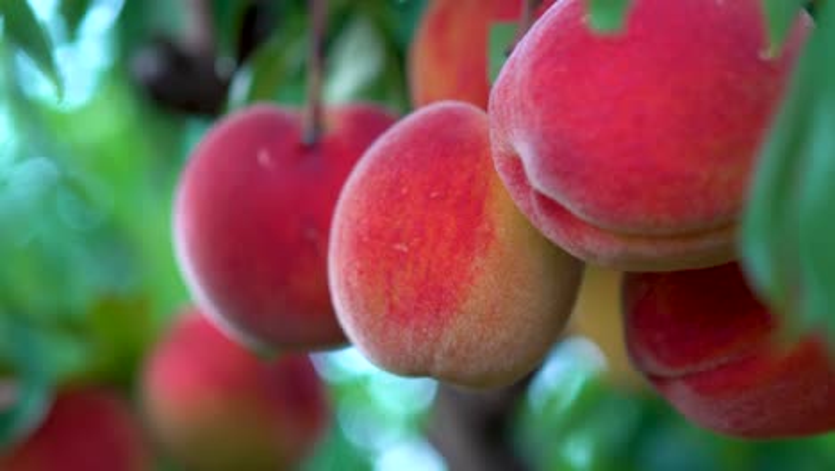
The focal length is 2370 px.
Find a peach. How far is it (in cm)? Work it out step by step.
Position in the image: (443, 256)
Opposite edges: (393, 127), (496, 384)
Span in the image = √((496 - 393)² + (384 - 127)²) = 277 px
Real span ≈ 7.2 cm
Depth = focal length × real span / span in the image = 2370 × 7.2 / 277 = 61.6 cm
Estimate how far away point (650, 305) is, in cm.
63.2
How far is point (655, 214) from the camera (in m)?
0.555
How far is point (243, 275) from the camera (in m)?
0.687
